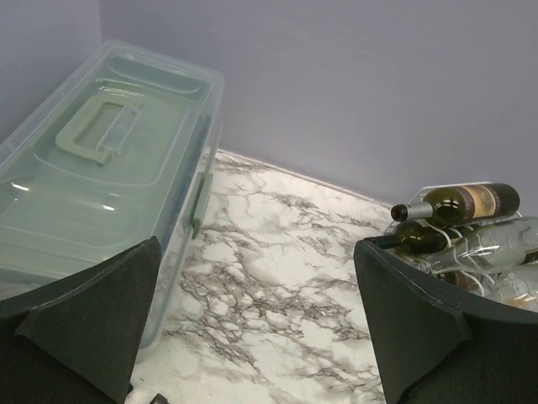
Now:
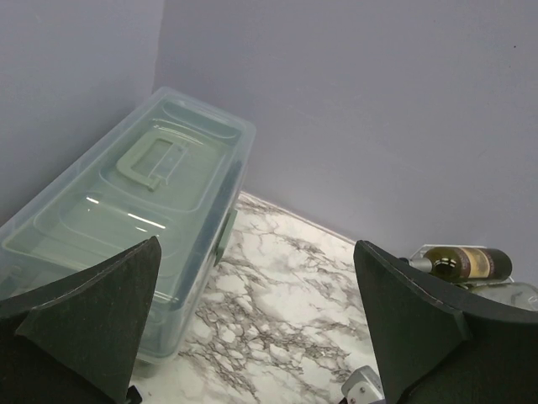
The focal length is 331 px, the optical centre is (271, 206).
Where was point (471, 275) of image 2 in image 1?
[475, 215]
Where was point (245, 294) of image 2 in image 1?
[235, 261]
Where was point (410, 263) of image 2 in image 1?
[409, 210]
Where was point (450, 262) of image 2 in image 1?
[452, 203]
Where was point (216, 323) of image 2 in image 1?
[206, 296]
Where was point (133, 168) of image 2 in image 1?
[76, 142]
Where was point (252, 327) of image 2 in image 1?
[246, 296]
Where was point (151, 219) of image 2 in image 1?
[102, 200]
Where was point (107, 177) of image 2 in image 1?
[44, 156]
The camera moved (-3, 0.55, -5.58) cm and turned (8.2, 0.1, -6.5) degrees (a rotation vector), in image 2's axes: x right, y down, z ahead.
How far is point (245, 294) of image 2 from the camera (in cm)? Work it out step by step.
Match in image 1: (235, 261)
Lens distortion: small
Without the rotation = (235, 261) rotated by (-8.2, -0.1, 6.5) degrees = (224, 306)
Disparity in x = 224 - 245 = -21 px
Pixels from centre = 224 - 271 = -47 px
Depth = (focal length * move right - pixels from centre * move ahead) / disparity = (331 * (-3) - (-47) * (-5.58)) / (-21) = (-993 - 262.26) / (-21) = -1255.26 / (-21) = 59.8 cm
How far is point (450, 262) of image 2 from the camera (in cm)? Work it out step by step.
Match in image 1: (452, 203)
Lens distortion: small
Without the rotation = (452, 203) rotated by (-8.2, -0.1, 6.5) degrees = (450, 271)
Disparity in y = 271 - 262 = 9 px, too small to triangulate
Estimated depth ≈ 60.8 cm
